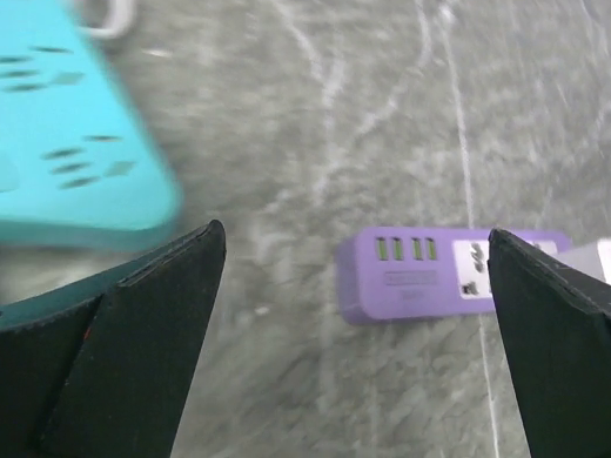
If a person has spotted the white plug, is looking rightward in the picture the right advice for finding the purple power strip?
No.

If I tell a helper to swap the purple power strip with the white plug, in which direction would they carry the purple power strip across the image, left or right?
Right.

